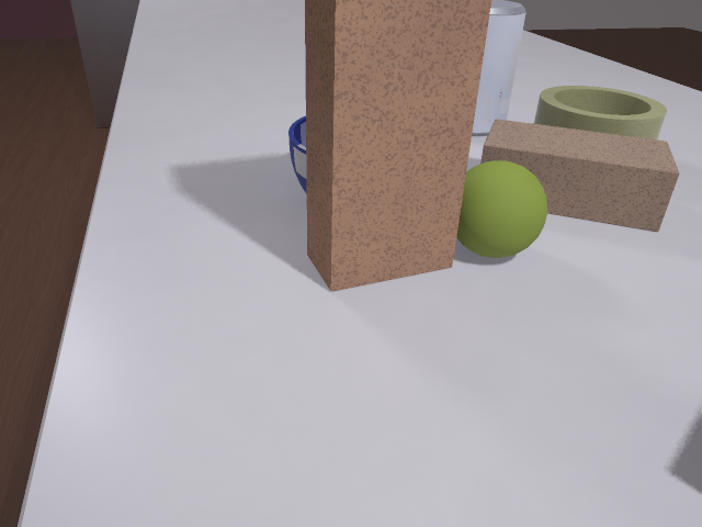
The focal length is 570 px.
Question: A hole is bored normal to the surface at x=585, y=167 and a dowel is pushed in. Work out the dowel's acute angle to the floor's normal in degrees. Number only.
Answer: 90

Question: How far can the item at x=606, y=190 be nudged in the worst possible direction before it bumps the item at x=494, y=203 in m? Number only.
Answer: 0.040

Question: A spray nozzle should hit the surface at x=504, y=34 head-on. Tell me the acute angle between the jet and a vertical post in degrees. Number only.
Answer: 90

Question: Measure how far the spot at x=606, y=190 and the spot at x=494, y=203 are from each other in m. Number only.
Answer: 0.115

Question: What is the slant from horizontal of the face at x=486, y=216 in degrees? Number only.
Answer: 75

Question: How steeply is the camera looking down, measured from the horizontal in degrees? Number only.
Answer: 32

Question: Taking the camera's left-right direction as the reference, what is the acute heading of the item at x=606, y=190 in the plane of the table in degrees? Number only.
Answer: 19

